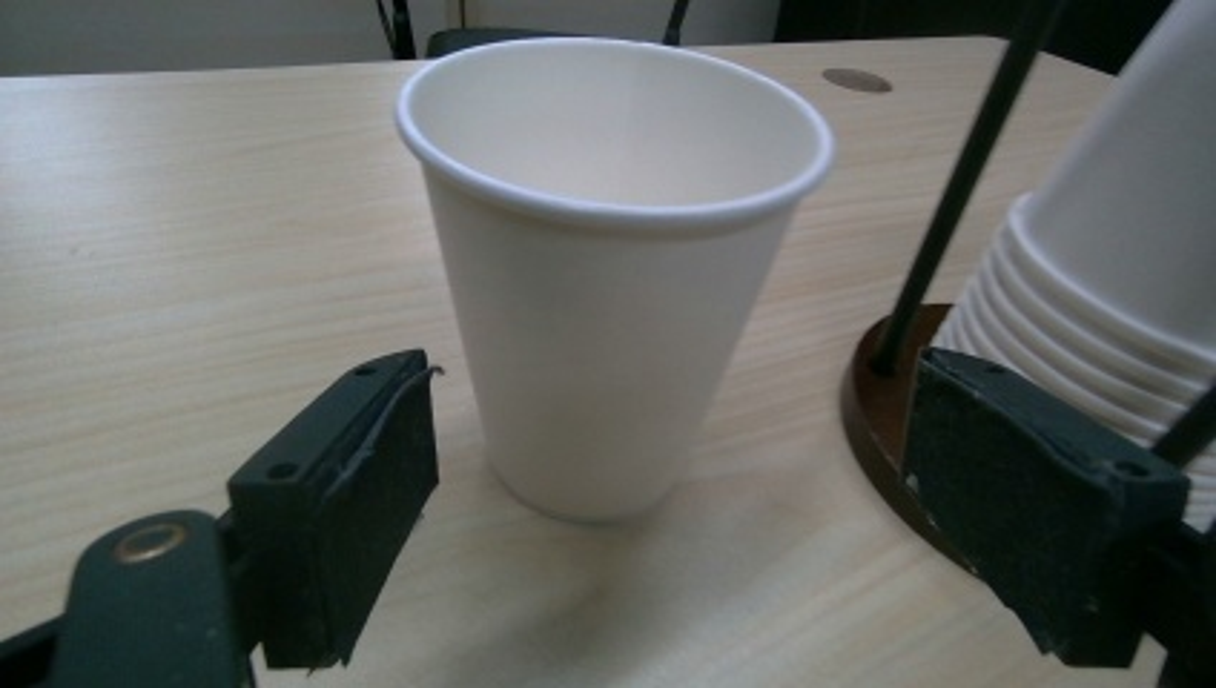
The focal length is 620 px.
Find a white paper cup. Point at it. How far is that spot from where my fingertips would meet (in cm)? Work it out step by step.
Where the fingertips would meet: pixel (665, 379), depth: about 11.2 cm
White paper cup: pixel (623, 159), depth: about 14.9 cm
Forward = object depth - fingertip depth = 14.9 - 11.2 = 3.7 cm
Right of the fingertips: about -0.6 cm
Down from the fingertips: about -5.1 cm
Straight-line distance = sqrt(forward^2 + right^2 + down^2) = sqrt(3.7^2 + (-0.6)^2 + (-5.1)^2) = 6.3 cm
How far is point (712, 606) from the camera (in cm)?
13.5
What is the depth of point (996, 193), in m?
0.309
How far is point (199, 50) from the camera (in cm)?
113.9
